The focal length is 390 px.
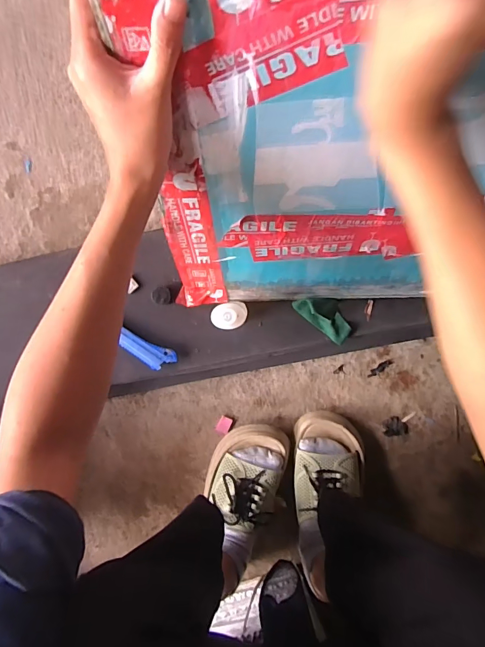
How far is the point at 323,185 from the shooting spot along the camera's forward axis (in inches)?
13.21

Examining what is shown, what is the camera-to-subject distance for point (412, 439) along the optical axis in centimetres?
59.5

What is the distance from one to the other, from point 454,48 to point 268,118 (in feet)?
0.414

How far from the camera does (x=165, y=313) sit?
0.518m

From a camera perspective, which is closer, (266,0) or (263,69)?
(266,0)

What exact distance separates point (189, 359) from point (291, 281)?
0.568 ft

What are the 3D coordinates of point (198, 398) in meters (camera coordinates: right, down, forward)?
(-0.067, 0.113, 0.595)

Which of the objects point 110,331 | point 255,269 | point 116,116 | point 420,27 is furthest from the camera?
point 255,269

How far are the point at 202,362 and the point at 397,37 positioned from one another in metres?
0.410

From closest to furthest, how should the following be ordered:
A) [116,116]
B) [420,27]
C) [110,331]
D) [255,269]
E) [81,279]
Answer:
[420,27] → [116,116] → [81,279] → [110,331] → [255,269]

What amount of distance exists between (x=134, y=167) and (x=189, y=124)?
0.054 metres

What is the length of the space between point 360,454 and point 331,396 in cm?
9.1

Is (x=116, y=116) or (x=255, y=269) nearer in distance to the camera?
(x=116, y=116)

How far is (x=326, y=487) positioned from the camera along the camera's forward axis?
52.9 centimetres

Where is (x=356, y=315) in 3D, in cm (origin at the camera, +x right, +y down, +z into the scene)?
(15.2, -1.1, 52.5)

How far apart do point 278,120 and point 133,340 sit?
0.339 metres

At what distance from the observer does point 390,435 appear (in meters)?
0.595

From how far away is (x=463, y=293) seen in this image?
24.7 cm

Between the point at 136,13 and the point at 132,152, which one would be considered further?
the point at 132,152

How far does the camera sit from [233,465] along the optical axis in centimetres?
56.2

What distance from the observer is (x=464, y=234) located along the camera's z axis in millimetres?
239

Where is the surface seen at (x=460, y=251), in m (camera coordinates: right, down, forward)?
(0.134, -0.044, 0.242)

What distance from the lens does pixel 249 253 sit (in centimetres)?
41.7
